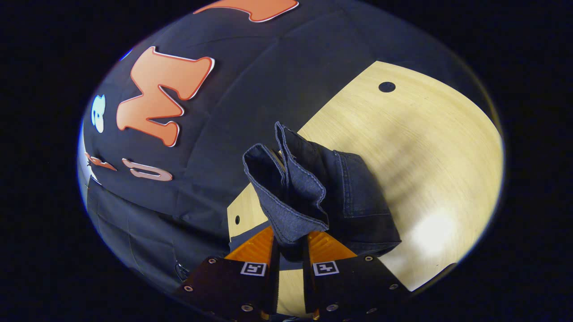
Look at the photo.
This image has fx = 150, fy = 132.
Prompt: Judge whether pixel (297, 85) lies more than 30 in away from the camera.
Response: no

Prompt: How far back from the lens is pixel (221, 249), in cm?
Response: 75.7 cm

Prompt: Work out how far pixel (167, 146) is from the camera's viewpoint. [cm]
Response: 36.2 cm

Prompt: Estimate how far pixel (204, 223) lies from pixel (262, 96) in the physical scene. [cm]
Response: 100.6 cm

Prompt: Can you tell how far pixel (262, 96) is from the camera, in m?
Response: 0.361 m

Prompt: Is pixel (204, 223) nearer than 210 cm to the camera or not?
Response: yes

